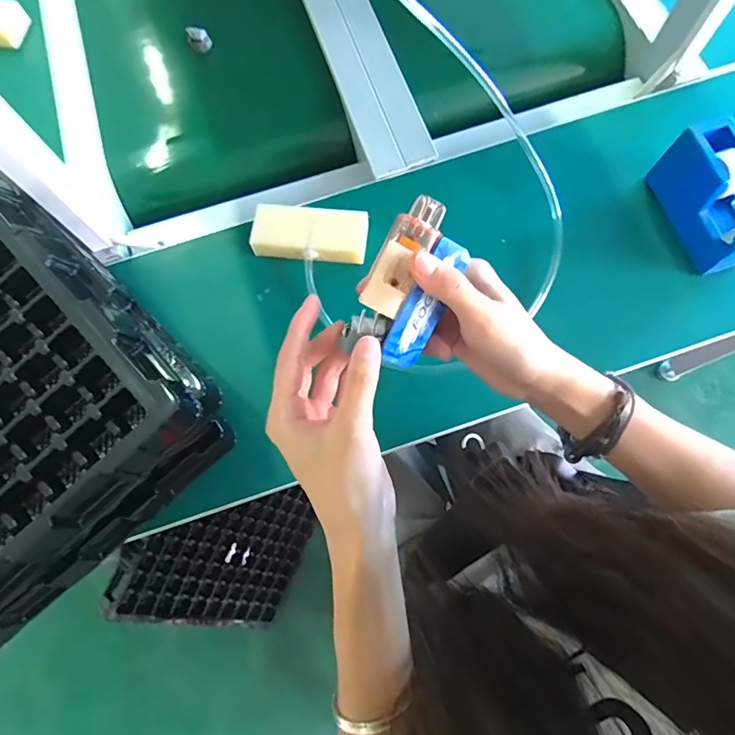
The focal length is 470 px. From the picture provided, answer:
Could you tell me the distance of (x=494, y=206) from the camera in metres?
0.536

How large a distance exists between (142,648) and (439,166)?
1.169 meters

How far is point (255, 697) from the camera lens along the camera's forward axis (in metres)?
1.065

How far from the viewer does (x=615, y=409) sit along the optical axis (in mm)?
302

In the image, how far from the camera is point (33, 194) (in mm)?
430

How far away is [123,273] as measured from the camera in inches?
21.00

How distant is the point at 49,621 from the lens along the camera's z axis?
1.081 meters

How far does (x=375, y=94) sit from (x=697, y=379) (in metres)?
1.074

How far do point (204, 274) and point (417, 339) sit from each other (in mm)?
337

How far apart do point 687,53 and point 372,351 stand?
588 mm

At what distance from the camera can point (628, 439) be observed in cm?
32.4

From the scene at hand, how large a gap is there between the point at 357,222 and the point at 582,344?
0.286 meters

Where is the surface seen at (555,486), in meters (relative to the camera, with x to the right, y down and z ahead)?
(0.183, 0.116, 0.457)

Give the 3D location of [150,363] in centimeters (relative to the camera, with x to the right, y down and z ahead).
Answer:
(-17.7, -0.3, 38.2)

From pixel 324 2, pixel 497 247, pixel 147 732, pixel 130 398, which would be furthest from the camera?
pixel 147 732

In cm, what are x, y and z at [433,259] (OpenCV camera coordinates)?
(3.7, -6.0, 26.2)

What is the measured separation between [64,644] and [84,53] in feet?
3.882

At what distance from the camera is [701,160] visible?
17.97 inches

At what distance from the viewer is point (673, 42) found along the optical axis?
54.8 centimetres

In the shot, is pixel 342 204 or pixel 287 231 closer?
pixel 287 231

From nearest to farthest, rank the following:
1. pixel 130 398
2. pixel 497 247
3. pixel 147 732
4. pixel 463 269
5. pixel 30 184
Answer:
pixel 463 269 < pixel 130 398 < pixel 30 184 < pixel 497 247 < pixel 147 732

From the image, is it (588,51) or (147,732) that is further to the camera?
(147,732)

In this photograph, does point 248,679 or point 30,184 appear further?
point 248,679
